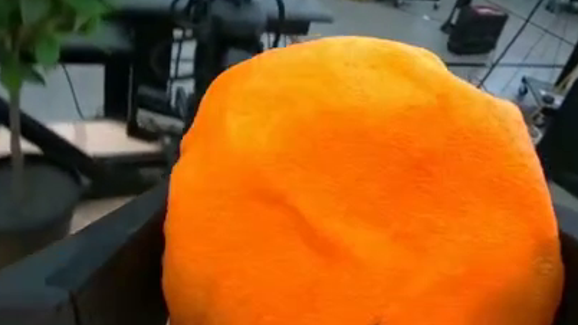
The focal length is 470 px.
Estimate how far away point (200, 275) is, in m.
0.072
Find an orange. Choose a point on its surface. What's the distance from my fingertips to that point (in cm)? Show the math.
Where the fingertips would meet: at (340, 192), depth ≈ 10.9 cm
Orange: at (363, 255), depth ≈ 7.0 cm
Forward = object depth - fingertip depth = 7.0 - 10.9 = -3.9 cm
Right of the fingertips ≈ 0.0 cm
Down from the fingertips ≈ 0.3 cm
Distance = √(forward² + right² + down²) = √((-3.9)² + 0.0² + 0.3²) = 3.9 cm
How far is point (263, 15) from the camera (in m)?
0.519
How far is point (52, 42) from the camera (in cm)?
36.5
